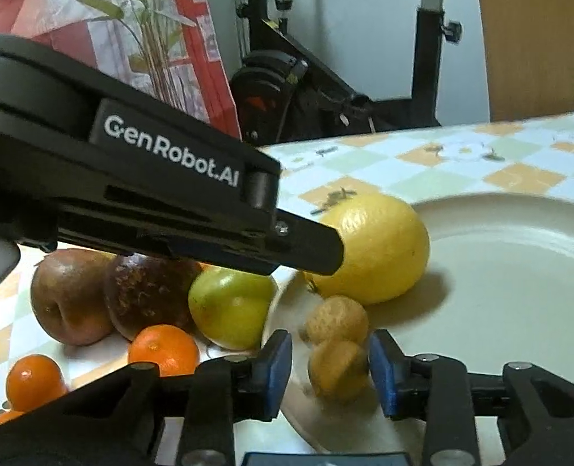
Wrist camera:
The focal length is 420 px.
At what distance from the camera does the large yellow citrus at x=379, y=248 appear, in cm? 19.2 centimeters
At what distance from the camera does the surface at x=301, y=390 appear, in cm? 16.7 centimeters
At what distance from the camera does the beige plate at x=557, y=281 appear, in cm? 18.7 centimeters
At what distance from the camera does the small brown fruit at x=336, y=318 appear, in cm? 18.3 centimeters
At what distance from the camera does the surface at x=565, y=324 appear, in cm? 16.3 centimeters
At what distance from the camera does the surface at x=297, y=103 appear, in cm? 122.8 centimeters
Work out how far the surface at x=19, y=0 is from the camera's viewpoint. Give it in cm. 76.5 centimeters
